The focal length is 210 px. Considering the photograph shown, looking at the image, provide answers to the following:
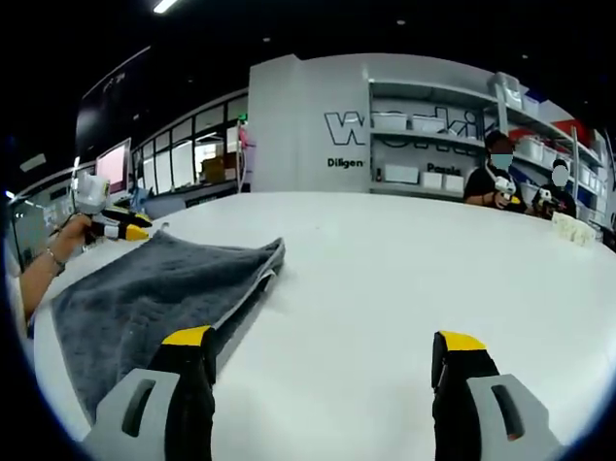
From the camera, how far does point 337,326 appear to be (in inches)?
6.82

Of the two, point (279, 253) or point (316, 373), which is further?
point (279, 253)

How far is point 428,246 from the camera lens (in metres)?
0.329

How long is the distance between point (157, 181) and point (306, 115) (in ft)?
14.788

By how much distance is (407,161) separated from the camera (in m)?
2.227

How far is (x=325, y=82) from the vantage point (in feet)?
7.253

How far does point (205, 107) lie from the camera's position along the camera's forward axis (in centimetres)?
321.5

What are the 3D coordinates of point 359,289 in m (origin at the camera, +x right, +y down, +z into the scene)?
(0.060, 0.069, 0.228)

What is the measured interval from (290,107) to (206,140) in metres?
2.202

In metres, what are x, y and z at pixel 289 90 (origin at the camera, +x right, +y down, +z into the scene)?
(-0.286, -1.915, 2.334)

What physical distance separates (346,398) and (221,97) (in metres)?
4.307

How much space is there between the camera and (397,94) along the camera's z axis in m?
1.877

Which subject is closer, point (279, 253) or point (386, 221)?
point (279, 253)

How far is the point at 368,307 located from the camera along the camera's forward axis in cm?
19.6

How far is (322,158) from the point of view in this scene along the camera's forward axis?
8.452 feet

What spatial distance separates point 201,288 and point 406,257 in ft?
0.961

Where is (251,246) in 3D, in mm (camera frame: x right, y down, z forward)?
(-106, 28, 372)

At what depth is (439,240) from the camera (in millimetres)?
359

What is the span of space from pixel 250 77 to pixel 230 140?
4.457 ft

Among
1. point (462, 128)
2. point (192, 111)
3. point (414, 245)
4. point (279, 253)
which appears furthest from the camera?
point (192, 111)

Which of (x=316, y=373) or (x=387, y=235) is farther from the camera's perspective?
(x=387, y=235)

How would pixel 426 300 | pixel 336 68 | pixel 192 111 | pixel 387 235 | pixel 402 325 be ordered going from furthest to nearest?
pixel 192 111 > pixel 336 68 > pixel 387 235 > pixel 426 300 > pixel 402 325

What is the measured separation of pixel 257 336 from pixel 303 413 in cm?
8.6
